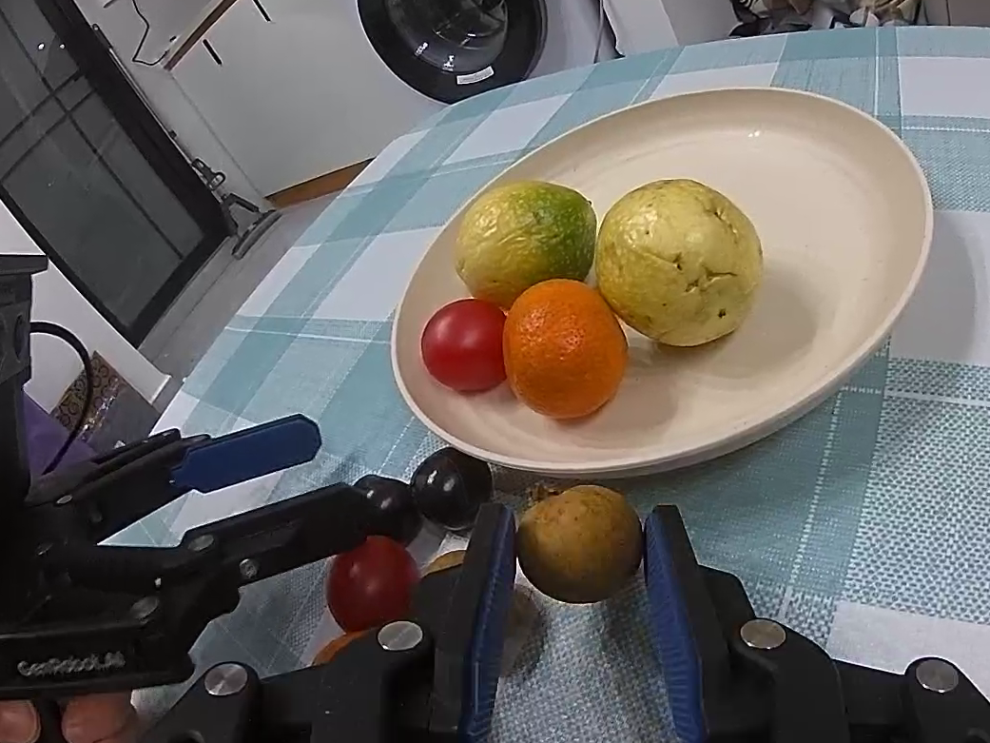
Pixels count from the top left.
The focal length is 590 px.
Question: To back away from the plate at column 832, row 190, should the gripper move toward the left or right side of the image?
Answer: left

Question: Would it be wrong to say the part of the plate at column 832, row 190 is in the right half of the picture?
Answer: no

